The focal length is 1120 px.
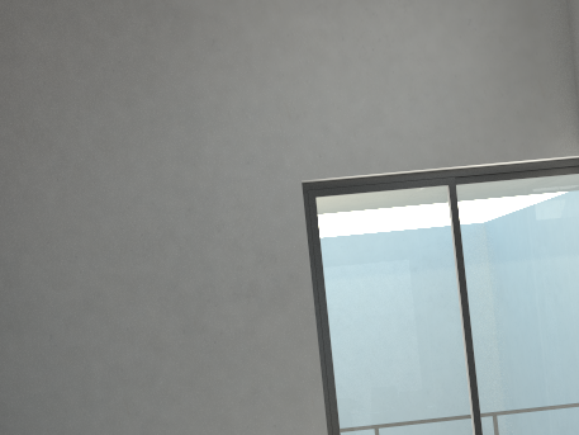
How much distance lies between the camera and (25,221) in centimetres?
692

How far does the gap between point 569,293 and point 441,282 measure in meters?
0.86

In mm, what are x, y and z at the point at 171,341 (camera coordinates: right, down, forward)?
(-736, 775, 6961)

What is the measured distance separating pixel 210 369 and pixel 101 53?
2100mm

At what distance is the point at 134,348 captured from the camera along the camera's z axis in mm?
6925

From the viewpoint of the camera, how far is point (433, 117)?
7377mm

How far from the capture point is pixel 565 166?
7570mm

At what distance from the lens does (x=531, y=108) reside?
7.48 m

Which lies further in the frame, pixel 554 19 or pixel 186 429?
pixel 554 19

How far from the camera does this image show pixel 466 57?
24.5 ft

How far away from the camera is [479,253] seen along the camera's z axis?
24.4ft

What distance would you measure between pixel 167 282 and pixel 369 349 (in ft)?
4.50

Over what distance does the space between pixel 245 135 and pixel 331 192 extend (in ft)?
2.20

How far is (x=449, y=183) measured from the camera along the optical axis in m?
7.44

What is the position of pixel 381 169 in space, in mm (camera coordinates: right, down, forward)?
(586, -302, 7286)

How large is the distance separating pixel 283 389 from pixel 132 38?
2.41 metres

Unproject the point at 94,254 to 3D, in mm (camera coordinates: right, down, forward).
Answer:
(-1218, 228, 6957)

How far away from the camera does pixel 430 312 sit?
7324 mm

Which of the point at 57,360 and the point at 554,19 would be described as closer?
the point at 57,360

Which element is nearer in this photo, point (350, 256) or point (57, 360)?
point (57, 360)

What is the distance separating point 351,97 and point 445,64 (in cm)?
65
